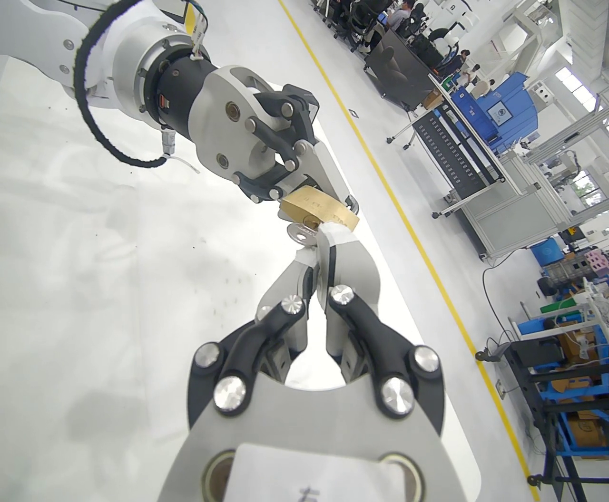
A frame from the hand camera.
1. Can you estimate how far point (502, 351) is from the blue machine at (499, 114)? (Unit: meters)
approx. 5.775 meters
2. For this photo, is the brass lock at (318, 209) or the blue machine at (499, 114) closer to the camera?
the brass lock
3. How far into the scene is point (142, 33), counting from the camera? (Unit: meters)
approx. 0.148 meters
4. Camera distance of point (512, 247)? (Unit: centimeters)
approx. 250.6 centimeters
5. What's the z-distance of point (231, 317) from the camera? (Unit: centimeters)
approx. 27.9 centimeters
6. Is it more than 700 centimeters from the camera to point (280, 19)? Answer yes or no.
no
